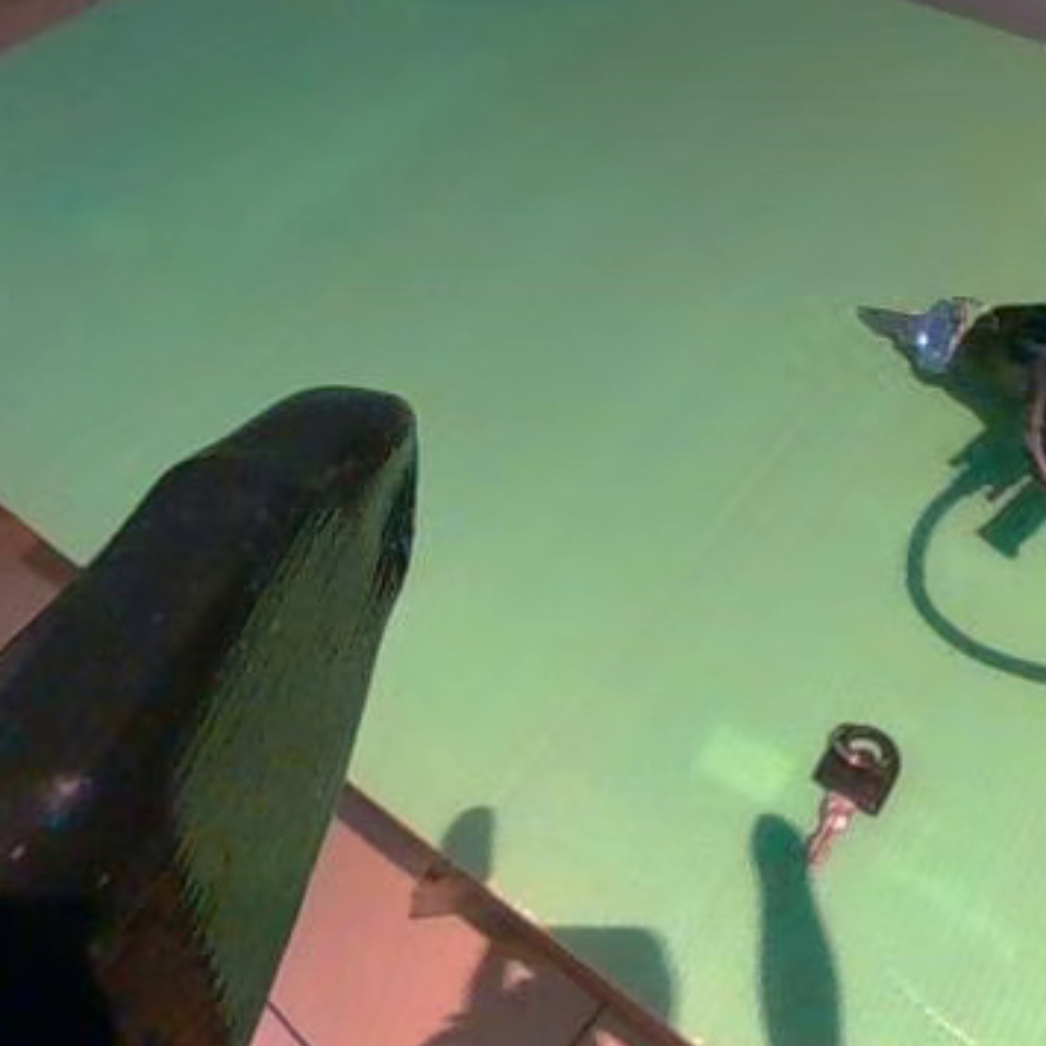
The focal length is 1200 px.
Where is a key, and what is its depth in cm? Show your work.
Position in the image: (856, 771)
Opposite edges: (814, 866), (876, 729)
Size in pixels = √((876 - 814)² + (866 - 729)²) = 150 px
Physical size ≈ 4.2 cm
Depth = focal length × physical size / size in pixels = 1200 × 4.2 / 150 = 33.6 cm
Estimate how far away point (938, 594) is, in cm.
37.7
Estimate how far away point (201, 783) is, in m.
0.062
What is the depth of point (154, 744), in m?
0.059
